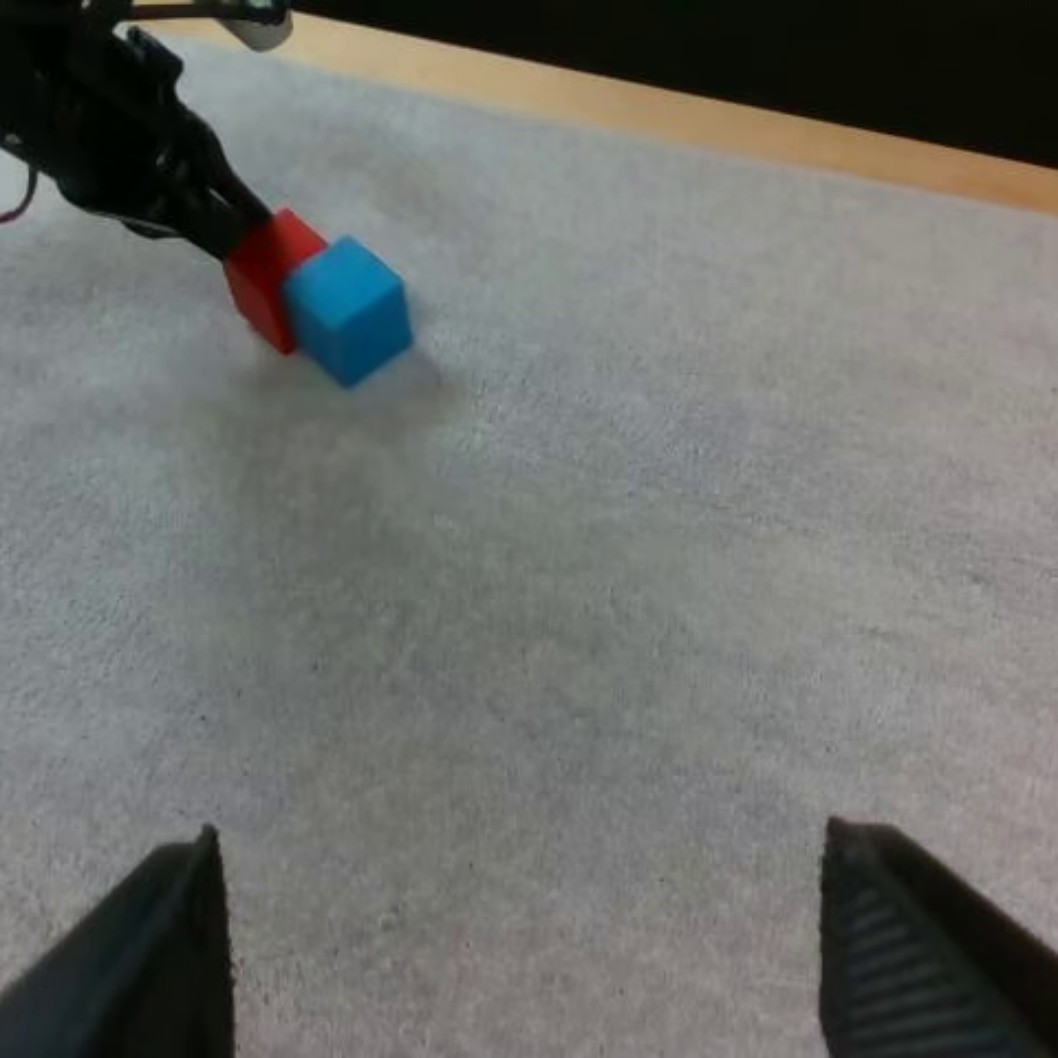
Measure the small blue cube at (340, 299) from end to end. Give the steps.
True size ≈ 5.3 cm
Endpoints: (312, 259), (385, 361)
Size in the image = √((385 - 312)² + (361 - 259)²) = 125 px
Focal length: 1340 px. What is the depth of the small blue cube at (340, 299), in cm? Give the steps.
Distance from the camera = focal length × true size / size in the image = 1340 × 5.3 / 125 = 56.8 cm
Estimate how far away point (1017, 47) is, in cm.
78.5
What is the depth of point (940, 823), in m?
0.427
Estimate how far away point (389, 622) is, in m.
0.510
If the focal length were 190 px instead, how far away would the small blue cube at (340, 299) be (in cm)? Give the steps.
Distance from the camera = focal length × true size / size in the image = 190 × 5.3 / 125 = 8.1 cm
